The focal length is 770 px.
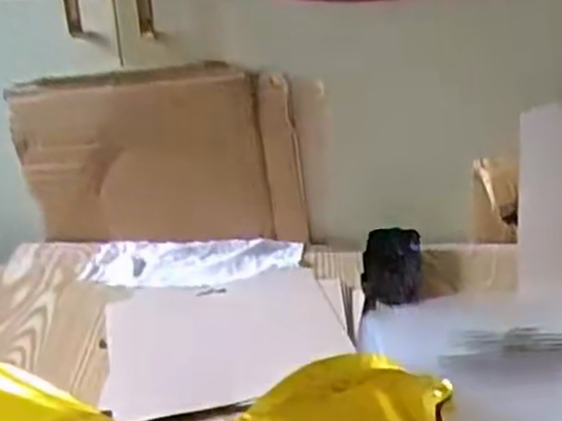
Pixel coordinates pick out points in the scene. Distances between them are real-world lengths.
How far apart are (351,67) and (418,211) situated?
0.17 metres

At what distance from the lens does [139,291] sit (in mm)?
735

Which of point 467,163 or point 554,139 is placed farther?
point 467,163

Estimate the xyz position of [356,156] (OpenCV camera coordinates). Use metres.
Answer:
(0.078, -0.055, 0.785)

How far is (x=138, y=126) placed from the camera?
2.555 ft

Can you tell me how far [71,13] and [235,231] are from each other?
0.898 ft

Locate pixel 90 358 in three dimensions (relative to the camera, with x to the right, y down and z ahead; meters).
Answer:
(-0.161, 0.125, 0.654)

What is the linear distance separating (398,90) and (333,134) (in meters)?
0.08

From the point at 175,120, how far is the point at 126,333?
22.6cm

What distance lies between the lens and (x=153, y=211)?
0.83m

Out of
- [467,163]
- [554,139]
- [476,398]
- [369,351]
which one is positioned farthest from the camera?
[467,163]

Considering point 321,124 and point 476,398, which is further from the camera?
point 321,124

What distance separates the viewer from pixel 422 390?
542mm

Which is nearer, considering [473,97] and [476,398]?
[476,398]

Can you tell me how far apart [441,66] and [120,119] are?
0.33 m

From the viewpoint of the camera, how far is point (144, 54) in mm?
736

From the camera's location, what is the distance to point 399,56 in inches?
30.01

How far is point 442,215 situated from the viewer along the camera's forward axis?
79.9 centimetres

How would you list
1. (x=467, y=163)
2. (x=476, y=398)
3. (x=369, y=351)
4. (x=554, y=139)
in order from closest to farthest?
(x=476, y=398), (x=369, y=351), (x=554, y=139), (x=467, y=163)

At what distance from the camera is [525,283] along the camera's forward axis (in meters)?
0.71

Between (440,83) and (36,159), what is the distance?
0.42 metres

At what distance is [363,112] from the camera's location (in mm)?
772

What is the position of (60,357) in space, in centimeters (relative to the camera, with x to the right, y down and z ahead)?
(-18.7, 12.5, 65.7)
